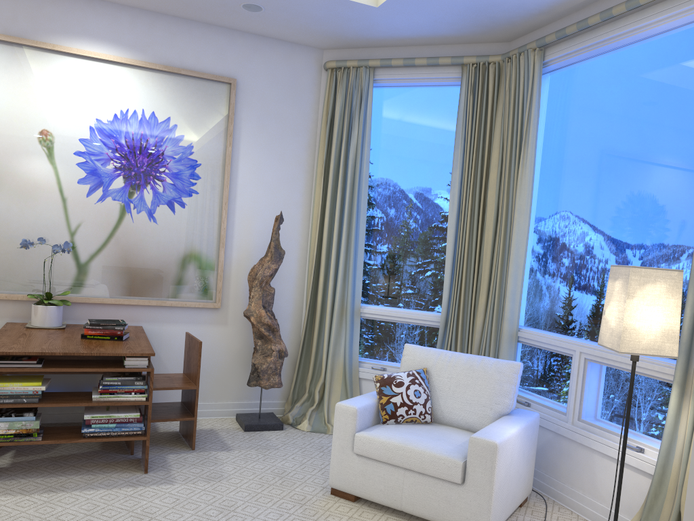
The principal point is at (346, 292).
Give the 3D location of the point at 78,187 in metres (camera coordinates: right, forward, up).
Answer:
(-1.58, 3.53, 0.62)

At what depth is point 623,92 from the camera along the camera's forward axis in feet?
9.50

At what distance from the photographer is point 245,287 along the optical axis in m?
3.98

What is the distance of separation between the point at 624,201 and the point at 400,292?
1.54 metres

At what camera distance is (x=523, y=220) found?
3.35 metres

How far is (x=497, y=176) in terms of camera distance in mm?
3553

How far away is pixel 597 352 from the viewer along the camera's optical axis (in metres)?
2.86

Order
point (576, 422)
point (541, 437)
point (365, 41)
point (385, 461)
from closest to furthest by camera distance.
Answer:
point (385, 461) < point (576, 422) < point (541, 437) < point (365, 41)

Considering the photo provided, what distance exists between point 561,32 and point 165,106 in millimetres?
2295

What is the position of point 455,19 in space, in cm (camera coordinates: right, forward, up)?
(60, 333, 152)

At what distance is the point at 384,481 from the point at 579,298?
137 centimetres

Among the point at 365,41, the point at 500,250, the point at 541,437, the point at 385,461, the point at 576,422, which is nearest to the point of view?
the point at 385,461

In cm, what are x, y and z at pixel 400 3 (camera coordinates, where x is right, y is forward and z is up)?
(29, 319, 153)

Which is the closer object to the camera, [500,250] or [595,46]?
[595,46]

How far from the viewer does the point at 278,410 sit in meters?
4.14

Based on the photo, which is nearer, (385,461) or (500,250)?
(385,461)

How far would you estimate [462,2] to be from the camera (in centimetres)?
311

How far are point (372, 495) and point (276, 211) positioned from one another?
2026mm

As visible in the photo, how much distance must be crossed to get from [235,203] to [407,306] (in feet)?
4.31

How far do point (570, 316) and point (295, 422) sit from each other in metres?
1.87

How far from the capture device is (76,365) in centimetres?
285

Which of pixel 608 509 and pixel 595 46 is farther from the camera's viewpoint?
pixel 595 46

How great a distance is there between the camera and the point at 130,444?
3.20 m
